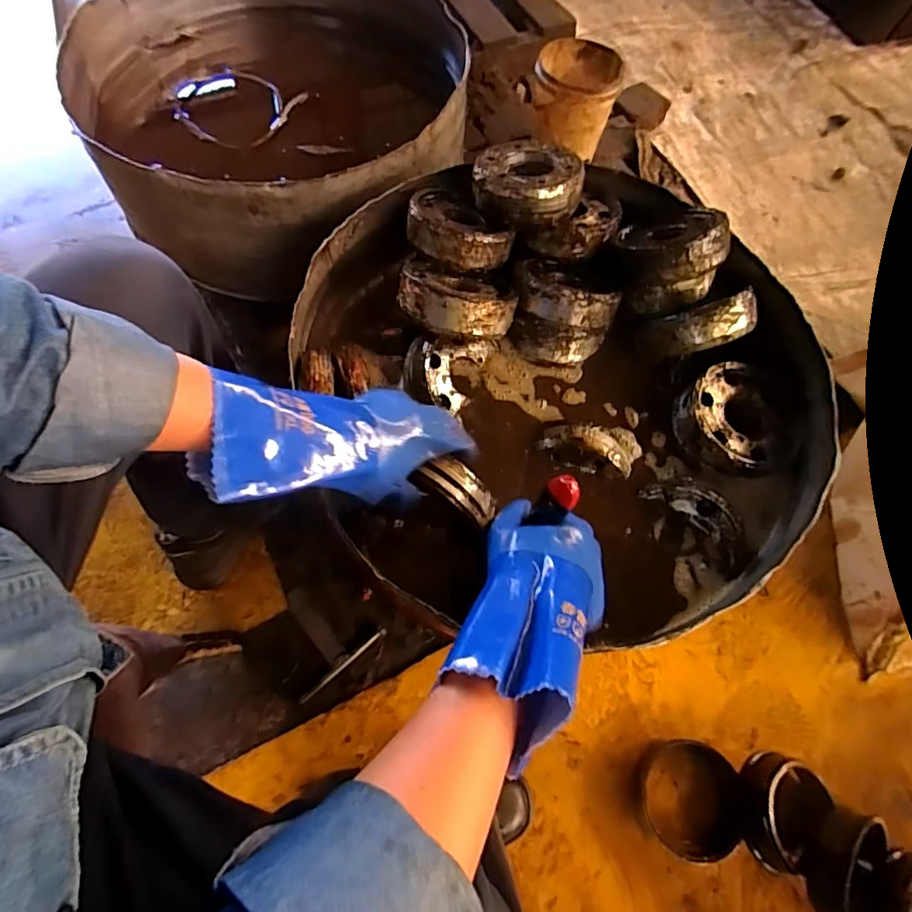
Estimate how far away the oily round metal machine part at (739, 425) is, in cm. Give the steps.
Edge pixels: (671, 418), (790, 419)
Physical size ~ 12.5 cm
Size in pixels = sqrt((790 - 671)**2 + (419 - 418)**2) = 119 px
Focal length ~ 530 px
Depth = focal length * physical size / size in pixels = 530 * 12.5 / 119 = 55.7 cm
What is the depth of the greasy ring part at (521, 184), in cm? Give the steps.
Edge pixels: (471, 184), (583, 184)
Physical size ~ 12.5 cm
Size in pixels = 583 - 471 = 112 px
Depth = focal length * physical size / size in pixels = 530 * 12.5 / 112 = 59.2 cm
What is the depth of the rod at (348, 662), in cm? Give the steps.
Edge pixels: (299, 702), (386, 629)
Physical size ~ 15.5 cm
Size in pixels = sqrt((386 - 299)**2 + (702 - 629)**2) = 114 px
Depth = focal length * physical size / size in pixels = 530 * 15.5 / 114 = 72.1 cm
